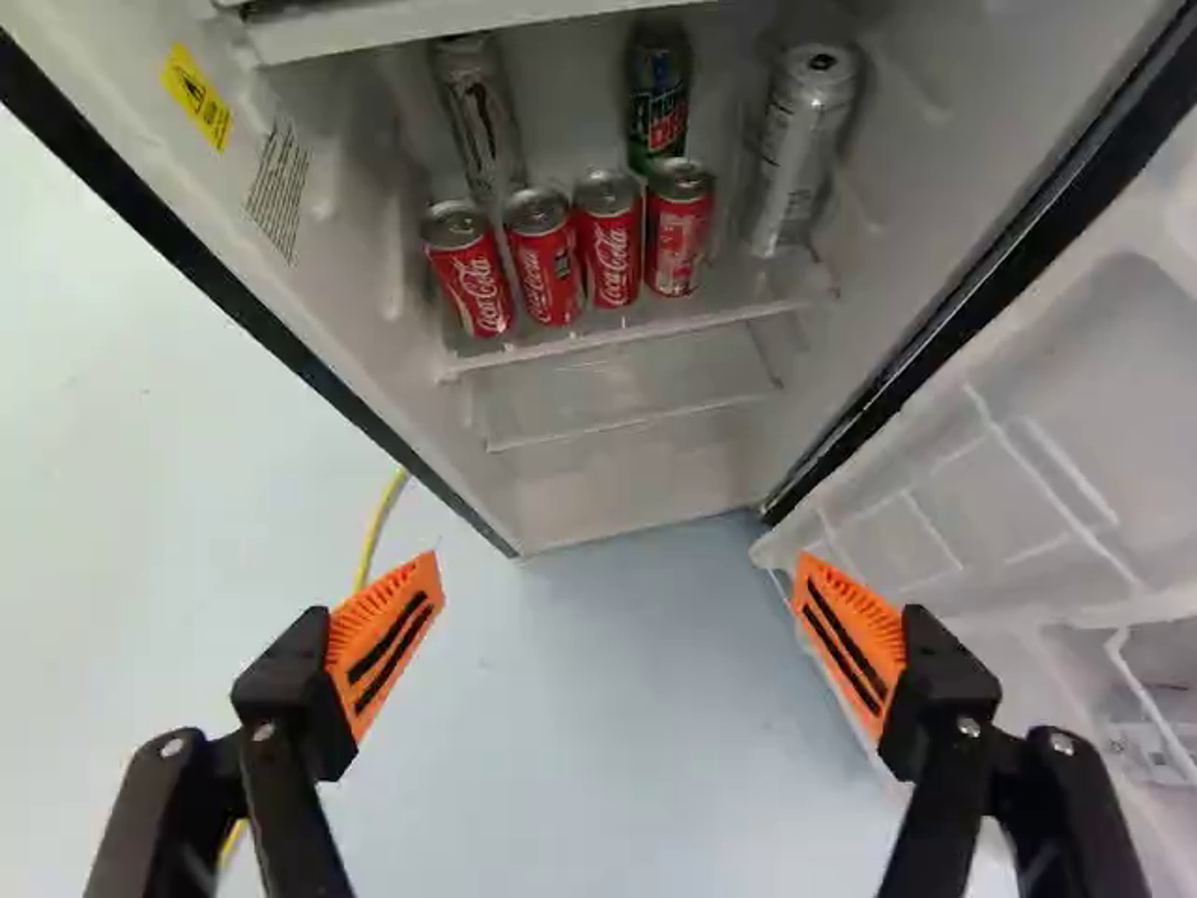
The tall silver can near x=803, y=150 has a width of 0.057 metres.
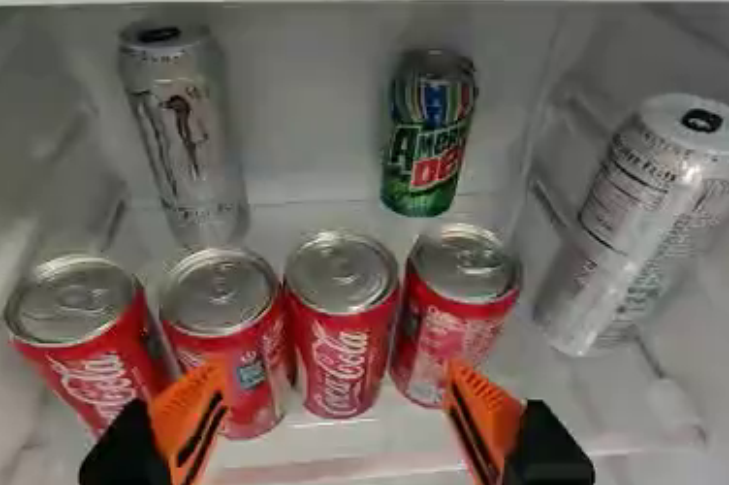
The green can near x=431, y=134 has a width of 0.060 metres.
